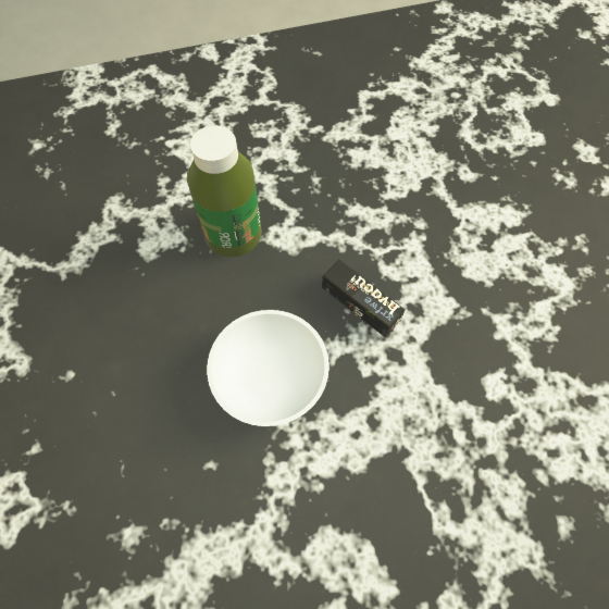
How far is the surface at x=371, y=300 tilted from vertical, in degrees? 90°
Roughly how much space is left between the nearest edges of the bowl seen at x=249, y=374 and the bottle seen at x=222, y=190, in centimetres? 6.4cm
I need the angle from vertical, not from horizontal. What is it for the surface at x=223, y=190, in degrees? 28°
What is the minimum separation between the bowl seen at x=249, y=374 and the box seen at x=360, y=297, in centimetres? 3.8cm
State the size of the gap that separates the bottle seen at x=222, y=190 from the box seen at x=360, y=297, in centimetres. 6.7cm
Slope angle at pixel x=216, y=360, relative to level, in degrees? 59°
